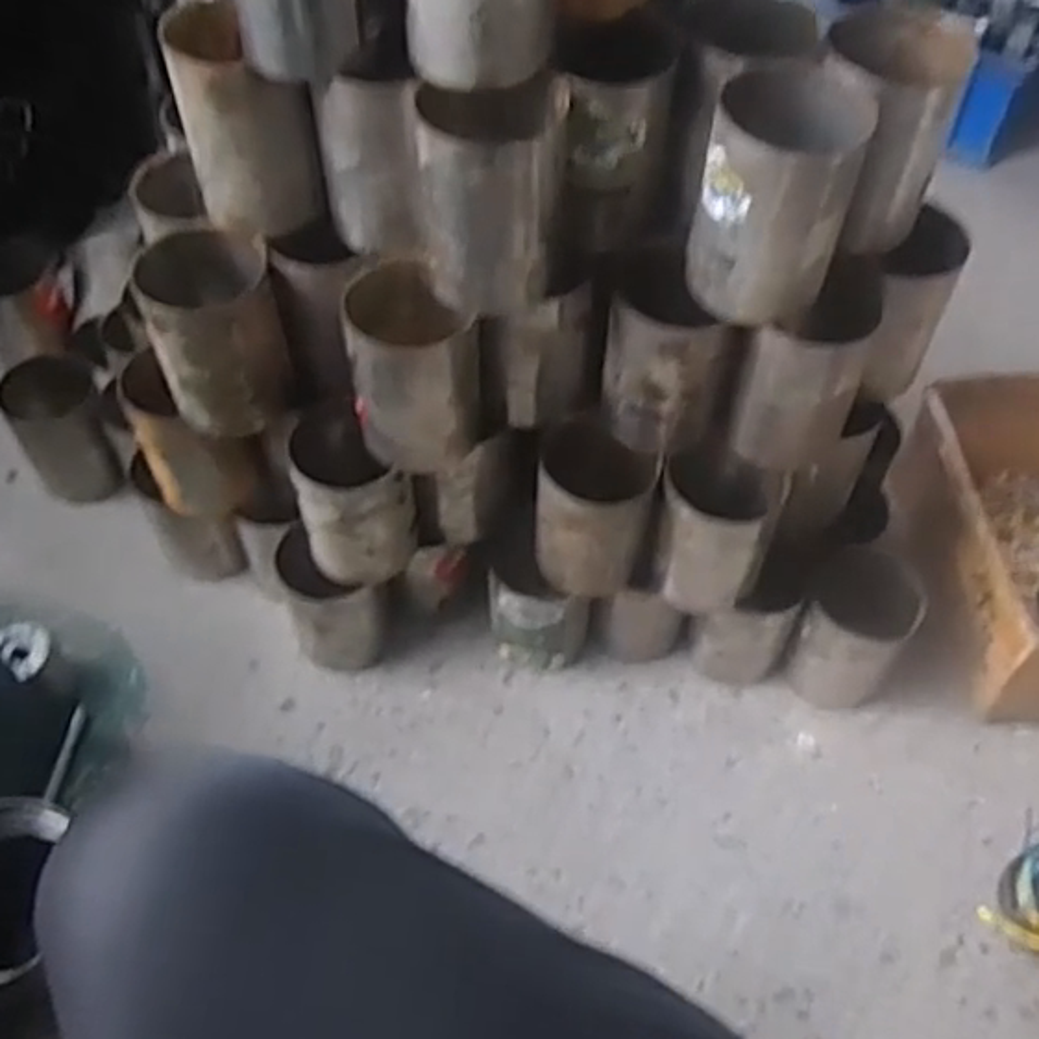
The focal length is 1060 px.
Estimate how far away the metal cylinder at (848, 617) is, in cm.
91.6
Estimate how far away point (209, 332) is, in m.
0.740
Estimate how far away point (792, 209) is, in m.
0.628
